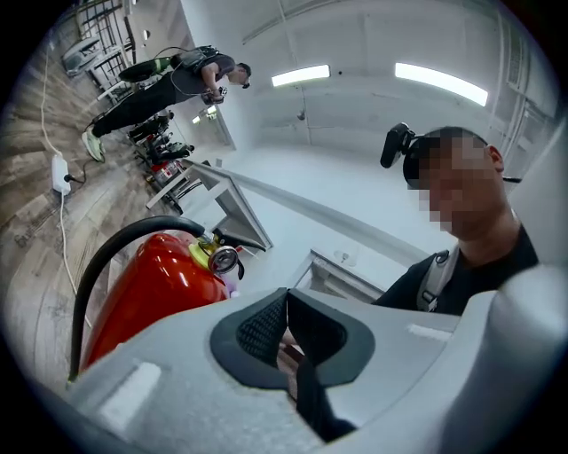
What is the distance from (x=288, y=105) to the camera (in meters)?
2.401

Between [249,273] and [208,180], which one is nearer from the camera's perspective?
[208,180]

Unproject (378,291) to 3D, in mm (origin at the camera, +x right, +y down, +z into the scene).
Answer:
(481, 353, 569)

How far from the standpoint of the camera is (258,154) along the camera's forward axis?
2991 millimetres

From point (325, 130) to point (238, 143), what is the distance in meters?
2.236

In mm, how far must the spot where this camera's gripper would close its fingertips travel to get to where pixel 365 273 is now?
1315

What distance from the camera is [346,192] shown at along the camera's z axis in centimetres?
163.9

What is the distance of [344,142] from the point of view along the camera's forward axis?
2223 millimetres

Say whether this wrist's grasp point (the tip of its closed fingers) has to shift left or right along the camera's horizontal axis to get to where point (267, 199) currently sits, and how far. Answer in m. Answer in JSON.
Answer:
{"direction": "left", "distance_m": 0.291}

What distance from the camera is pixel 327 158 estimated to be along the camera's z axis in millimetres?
2267

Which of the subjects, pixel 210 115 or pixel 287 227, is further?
pixel 210 115

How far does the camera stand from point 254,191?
2301mm

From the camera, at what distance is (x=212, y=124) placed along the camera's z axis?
3.978m

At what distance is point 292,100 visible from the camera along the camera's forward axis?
2.272 m

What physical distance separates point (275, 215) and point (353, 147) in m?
1.970

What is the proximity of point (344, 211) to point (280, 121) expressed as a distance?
2.932 metres

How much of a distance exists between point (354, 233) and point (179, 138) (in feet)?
25.917

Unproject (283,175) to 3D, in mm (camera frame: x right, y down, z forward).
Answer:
(-34, -816, 2185)

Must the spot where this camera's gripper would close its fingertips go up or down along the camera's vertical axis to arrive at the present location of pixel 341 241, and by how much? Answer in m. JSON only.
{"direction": "down", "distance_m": 0.144}

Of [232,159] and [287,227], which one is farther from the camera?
[232,159]

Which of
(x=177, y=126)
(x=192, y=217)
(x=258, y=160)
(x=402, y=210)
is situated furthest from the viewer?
(x=177, y=126)

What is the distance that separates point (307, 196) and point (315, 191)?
135 millimetres

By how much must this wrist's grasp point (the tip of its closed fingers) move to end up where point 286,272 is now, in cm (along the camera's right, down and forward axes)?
(-0.1, 45.1, 120.9)

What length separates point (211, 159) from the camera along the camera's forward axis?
3.512m

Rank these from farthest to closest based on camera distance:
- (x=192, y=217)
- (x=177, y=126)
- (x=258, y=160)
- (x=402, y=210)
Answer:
(x=177, y=126) > (x=258, y=160) > (x=402, y=210) > (x=192, y=217)

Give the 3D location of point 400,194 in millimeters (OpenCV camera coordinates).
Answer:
(1510, -378, 1423)

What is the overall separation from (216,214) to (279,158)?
166.9cm
